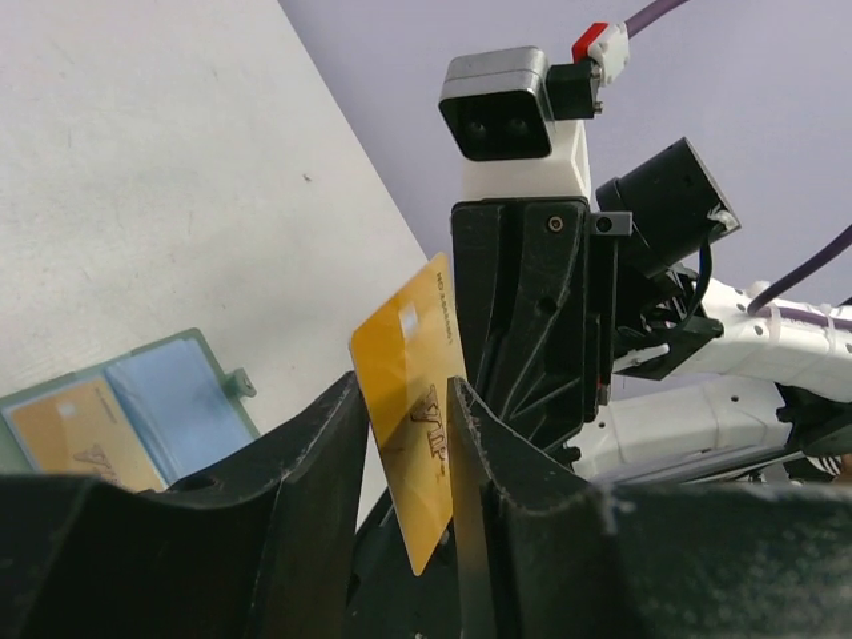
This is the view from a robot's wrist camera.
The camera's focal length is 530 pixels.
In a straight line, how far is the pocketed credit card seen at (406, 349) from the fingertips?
1.2 centimeters.
